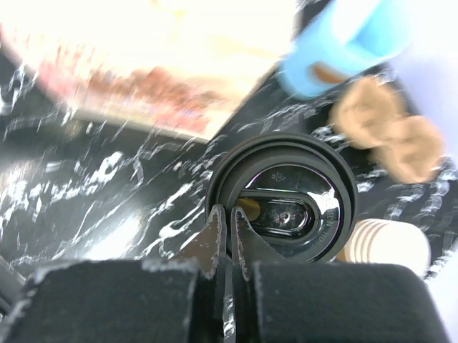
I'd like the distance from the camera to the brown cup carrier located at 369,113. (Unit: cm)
50 cm

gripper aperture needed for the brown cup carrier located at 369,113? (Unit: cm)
10 cm

